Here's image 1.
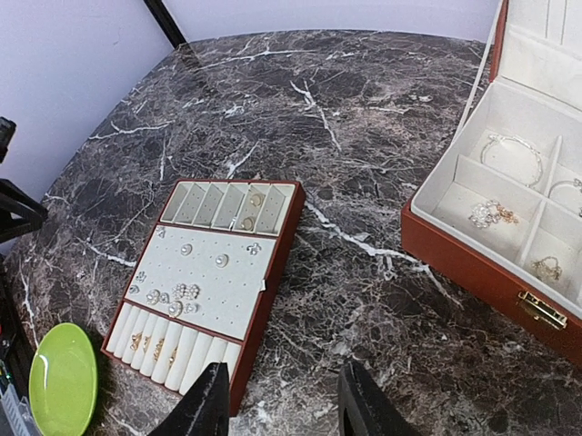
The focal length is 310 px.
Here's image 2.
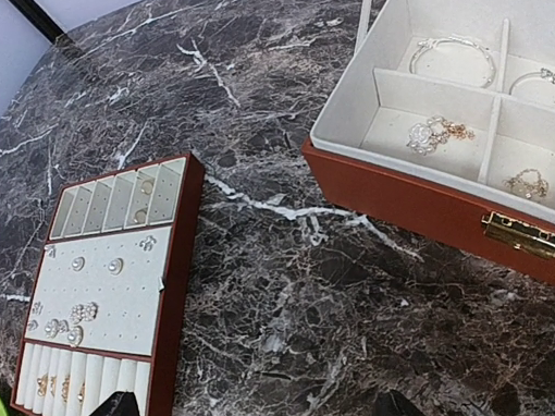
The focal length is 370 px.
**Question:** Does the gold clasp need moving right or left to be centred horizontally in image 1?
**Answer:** Left

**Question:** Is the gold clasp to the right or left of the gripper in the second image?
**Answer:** Right

